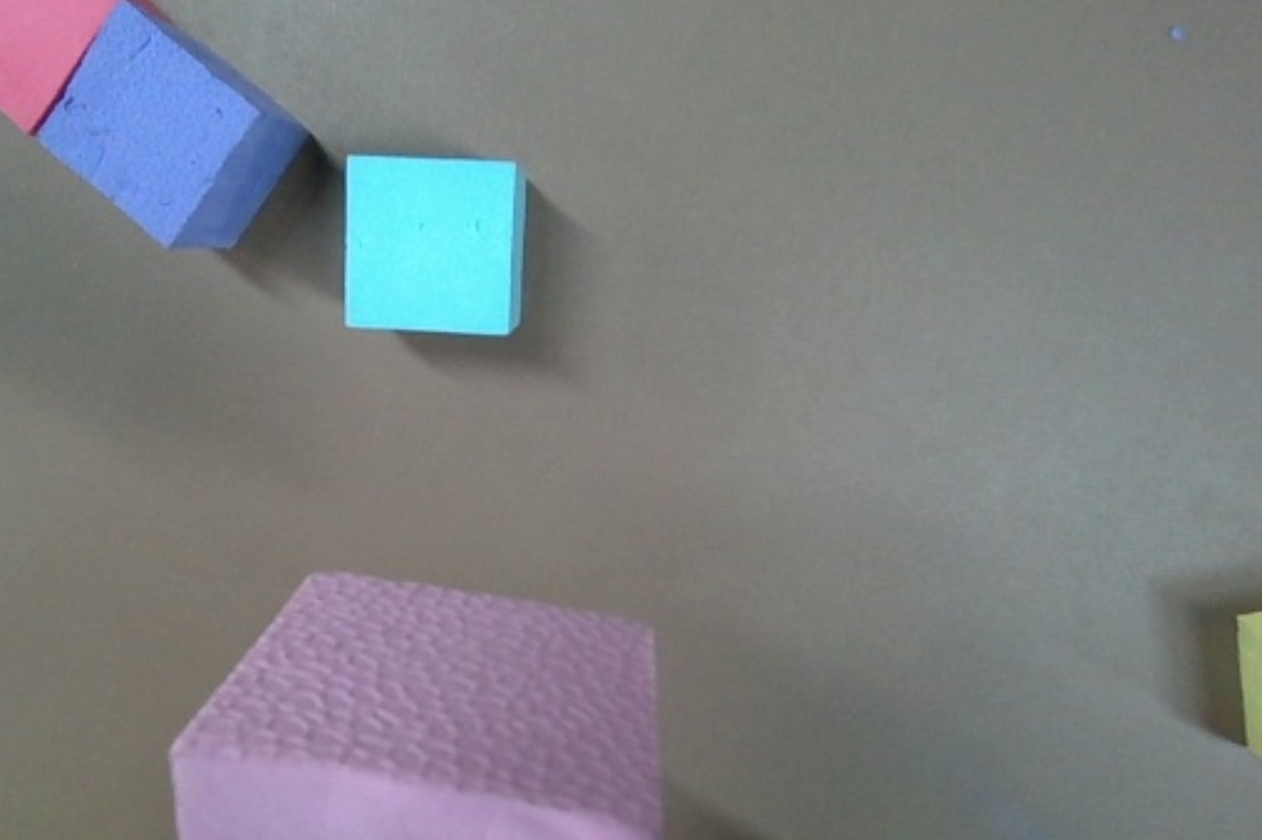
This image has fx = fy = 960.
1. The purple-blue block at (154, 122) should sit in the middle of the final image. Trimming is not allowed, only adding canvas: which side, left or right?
left
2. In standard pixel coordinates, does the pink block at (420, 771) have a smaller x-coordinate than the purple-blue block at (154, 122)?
no
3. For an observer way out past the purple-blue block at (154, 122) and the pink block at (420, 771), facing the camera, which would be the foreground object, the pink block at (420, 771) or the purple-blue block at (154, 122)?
the purple-blue block
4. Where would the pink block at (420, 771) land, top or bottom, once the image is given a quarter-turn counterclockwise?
bottom
